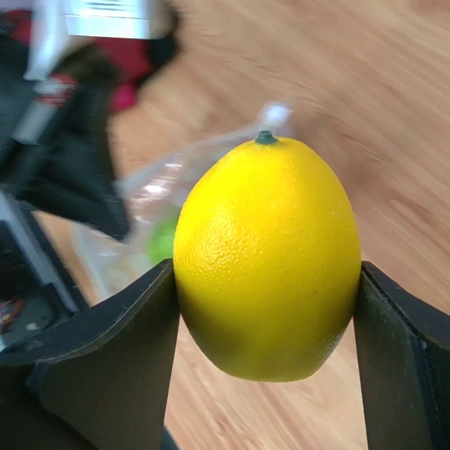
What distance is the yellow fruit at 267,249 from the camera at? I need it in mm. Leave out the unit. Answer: 110
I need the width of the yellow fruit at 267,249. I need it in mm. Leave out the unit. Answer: 57
